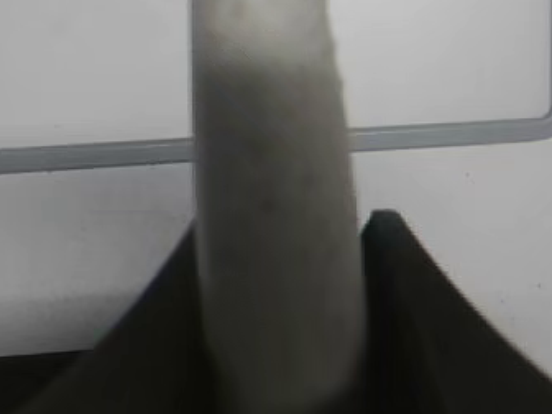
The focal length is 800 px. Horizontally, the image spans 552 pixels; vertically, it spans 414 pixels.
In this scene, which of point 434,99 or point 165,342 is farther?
point 434,99

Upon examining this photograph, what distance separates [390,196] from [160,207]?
79 millimetres

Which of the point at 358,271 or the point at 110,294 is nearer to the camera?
the point at 358,271

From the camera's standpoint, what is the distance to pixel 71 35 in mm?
257

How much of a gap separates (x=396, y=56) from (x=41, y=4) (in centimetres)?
11.5

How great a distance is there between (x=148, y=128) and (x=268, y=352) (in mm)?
188

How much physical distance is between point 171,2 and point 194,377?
19.1cm

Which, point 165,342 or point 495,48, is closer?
point 165,342

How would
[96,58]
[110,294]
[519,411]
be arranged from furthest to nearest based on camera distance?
[110,294], [96,58], [519,411]

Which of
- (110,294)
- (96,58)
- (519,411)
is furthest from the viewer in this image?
(110,294)

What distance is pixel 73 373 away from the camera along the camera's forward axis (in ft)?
0.270

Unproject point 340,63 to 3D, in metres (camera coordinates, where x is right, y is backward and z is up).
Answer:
(0.021, -0.261, 0.047)

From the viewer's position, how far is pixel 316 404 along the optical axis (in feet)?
0.285

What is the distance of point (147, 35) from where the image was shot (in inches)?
10.13

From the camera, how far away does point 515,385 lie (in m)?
0.078

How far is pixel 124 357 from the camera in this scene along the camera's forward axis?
84 millimetres

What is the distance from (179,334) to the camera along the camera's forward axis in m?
0.088

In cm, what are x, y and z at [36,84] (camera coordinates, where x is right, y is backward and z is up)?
(-7.7, -26.1, 4.0)

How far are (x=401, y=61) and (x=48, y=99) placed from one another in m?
0.116

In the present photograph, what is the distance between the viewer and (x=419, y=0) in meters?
0.257

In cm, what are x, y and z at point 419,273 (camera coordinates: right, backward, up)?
(1.7, -9.9, -0.8)

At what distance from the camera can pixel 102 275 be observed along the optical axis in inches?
11.17

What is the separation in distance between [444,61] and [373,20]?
0.027 meters
